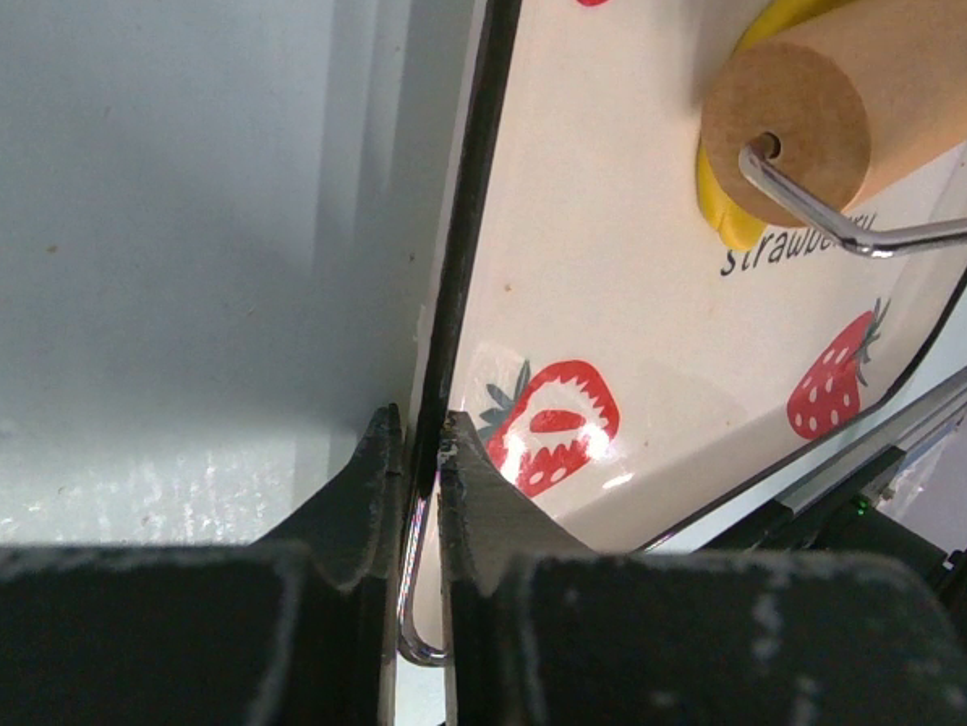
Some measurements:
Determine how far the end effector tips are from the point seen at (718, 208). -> Something like 9.5 cm.
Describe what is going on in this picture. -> A dark two-fingered gripper is closed around the dark rim of a white tray decorated with red fruit pictures. A wooden cylinder with a metal rod in its end lies over something yellow on the tray. A pale grey surface fills the left side of the view.
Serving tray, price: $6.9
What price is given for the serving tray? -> $6.9
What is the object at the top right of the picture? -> It is a wooden roller with a bent metal rod coming out of its end.
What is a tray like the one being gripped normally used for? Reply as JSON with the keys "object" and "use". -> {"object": "tray", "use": "holding and carrying items such as food"}
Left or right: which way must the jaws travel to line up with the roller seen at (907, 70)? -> Right, no doubt.
